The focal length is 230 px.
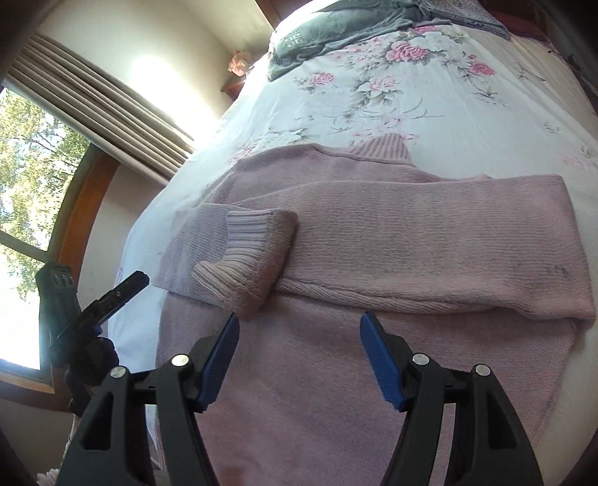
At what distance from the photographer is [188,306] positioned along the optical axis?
268 mm

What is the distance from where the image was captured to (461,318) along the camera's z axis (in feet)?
0.395

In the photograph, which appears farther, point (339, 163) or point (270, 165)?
point (270, 165)

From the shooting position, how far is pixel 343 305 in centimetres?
16.4

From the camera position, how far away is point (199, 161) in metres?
0.634

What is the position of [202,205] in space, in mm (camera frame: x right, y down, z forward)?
(-134, -69, 292)

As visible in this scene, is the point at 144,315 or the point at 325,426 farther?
the point at 144,315

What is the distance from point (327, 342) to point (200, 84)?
1783 millimetres

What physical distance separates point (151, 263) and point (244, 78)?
4.824 feet

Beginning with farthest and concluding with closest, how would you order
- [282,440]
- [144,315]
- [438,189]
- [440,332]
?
[144,315], [438,189], [282,440], [440,332]

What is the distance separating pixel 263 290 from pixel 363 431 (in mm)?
144

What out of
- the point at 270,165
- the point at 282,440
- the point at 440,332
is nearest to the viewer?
the point at 440,332

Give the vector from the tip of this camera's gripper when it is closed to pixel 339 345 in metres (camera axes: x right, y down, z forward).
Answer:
(0.029, 0.030, 0.028)

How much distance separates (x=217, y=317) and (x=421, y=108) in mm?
551

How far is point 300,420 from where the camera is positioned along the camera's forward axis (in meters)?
0.152

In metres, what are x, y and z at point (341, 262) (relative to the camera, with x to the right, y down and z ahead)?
(0.034, 0.006, 0.183)

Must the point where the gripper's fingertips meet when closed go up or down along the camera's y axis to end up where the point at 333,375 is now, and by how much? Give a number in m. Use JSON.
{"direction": "down", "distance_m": 0.053}

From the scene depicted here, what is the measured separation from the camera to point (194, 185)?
1.719 ft

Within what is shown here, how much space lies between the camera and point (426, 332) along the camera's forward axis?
0.129 meters

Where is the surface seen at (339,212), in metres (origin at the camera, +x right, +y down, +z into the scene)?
(0.036, -0.039, 0.204)

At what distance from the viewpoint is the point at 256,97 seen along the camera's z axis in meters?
0.695

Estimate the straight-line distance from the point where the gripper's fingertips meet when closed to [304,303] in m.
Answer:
0.053

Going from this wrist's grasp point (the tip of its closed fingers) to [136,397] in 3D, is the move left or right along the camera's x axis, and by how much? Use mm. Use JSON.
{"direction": "left", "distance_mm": 62}

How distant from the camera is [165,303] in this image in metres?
0.289

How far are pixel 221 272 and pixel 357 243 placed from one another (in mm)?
129

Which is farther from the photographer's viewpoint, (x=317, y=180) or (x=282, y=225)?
(x=317, y=180)

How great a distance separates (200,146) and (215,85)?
1.095 metres
